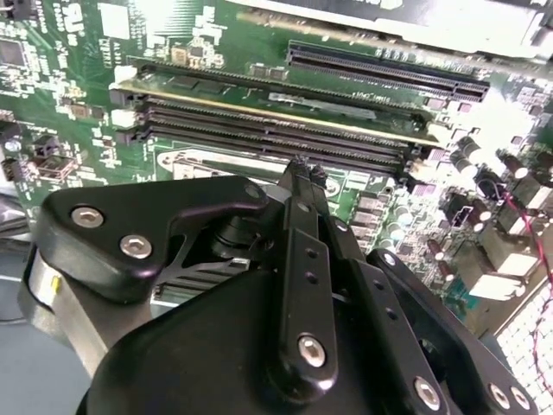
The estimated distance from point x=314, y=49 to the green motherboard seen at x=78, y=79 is 11.6 cm.
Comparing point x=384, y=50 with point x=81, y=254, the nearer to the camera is point x=81, y=254.
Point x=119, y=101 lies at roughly 15.3 cm from the camera.
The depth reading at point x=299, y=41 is 15.1 cm.
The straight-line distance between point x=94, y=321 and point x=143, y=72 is 12.0 cm.
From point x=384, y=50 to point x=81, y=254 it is 14.3 cm.
